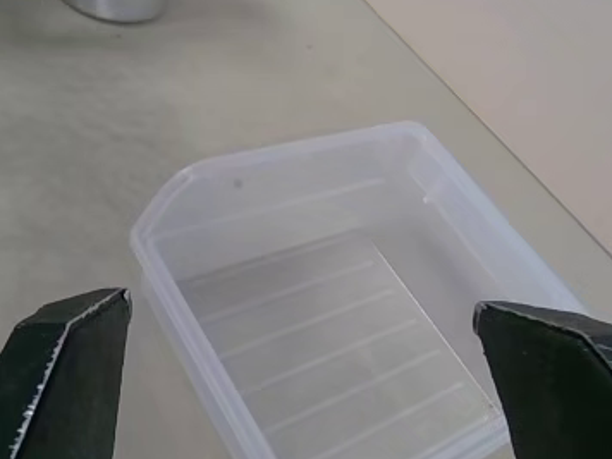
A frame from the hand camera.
Camera-to-point at <356, 97> range? Roughly is fine. Reply in plain English.
=> From the lens, the point at <356, 97> is about 31 centimetres away.
Camera-to-point at <568, 425> range? Roughly is fine. Reply in plain English.
=> From the lens, the point at <568, 425> is about 8 centimetres away.
Camera-to-point at <28, 320> range? Roughly is fine. Reply in plain English.
=> From the lens, the point at <28, 320> is about 8 centimetres away.
